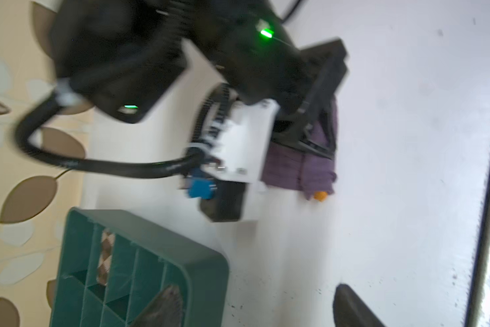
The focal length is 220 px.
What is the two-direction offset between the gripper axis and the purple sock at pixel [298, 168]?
The in-plane displacement from the gripper axis to the purple sock at pixel [298, 168] amounts to 0.05 meters to the right and 0.03 meters down.
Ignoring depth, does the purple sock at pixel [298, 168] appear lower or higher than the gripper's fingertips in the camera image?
In the camera image, the purple sock at pixel [298, 168] appears higher than the gripper's fingertips.
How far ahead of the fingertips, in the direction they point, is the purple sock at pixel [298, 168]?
The purple sock at pixel [298, 168] is 0.18 meters ahead.
